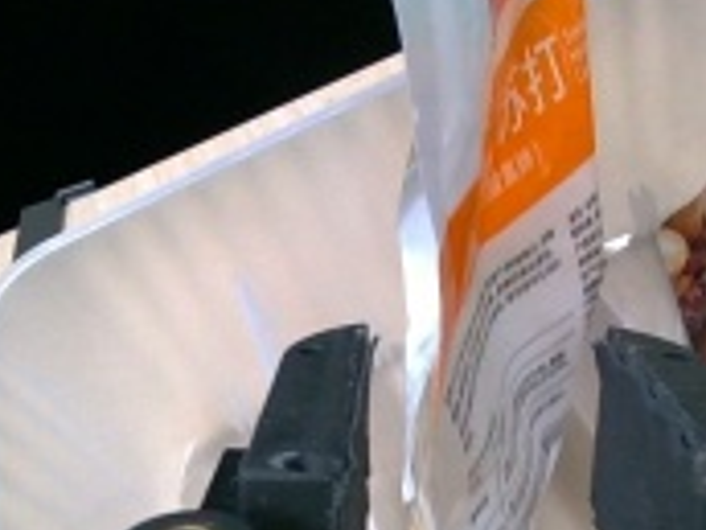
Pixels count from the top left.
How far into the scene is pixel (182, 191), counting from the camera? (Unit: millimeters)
247 millimeters
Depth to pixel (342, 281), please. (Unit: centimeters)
28.2 centimeters
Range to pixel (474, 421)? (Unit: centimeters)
17.1 centimeters
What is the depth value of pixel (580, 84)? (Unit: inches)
7.6 inches
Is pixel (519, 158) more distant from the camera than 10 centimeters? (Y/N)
Y
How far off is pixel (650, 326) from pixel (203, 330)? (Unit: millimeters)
141 millimeters
